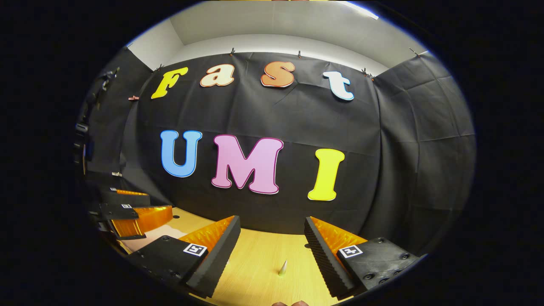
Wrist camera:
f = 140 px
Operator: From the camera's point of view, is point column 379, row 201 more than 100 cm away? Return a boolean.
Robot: false
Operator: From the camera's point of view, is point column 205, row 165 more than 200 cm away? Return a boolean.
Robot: false
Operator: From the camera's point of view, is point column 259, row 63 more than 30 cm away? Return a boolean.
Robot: true
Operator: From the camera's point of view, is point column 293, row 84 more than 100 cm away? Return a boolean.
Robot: false
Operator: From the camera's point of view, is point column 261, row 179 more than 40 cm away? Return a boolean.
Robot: true
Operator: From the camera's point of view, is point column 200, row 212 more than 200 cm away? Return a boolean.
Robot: false
